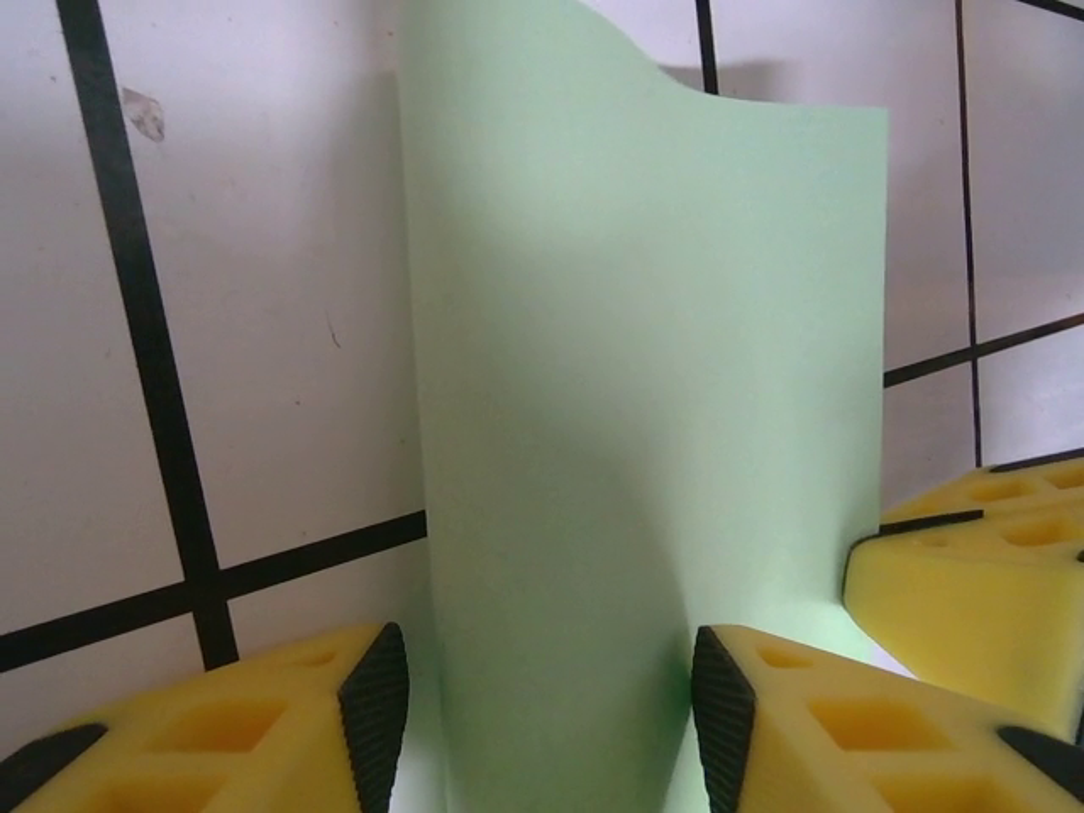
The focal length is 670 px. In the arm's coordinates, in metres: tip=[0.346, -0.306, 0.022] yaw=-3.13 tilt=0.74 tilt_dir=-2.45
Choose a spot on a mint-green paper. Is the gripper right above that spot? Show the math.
Mint-green paper: pixel (649, 254)
Going straight down, the gripper lands at: (548, 654)
Gap right in the image ≈ 0.017 m
Gap up in the image ≈ 0.057 m
Image right, in the arm's axes = (cos(yaw), sin(yaw)) = (cos(-3.13), sin(-3.13)) = (-1.000, -0.012)
Image up, in the arm's axes = (-sin(yaw), cos(yaw)) = (0.012, -1.000)
Move = gap right × image right + gap up × image up = 0.017 × (-1.000, -0.012) + 0.057 × (0.012, -1.000) = (-0.016, -0.057) m
Goal = tip + move = (0.346, -0.306) + (-0.016, -0.057) = (0.330, -0.363) m
Distance to move = √((-0.016)² + (-0.057)²) = 0.059 m
Lined up (within 0.02 m)? 0.059 ≥ 0.02, so no
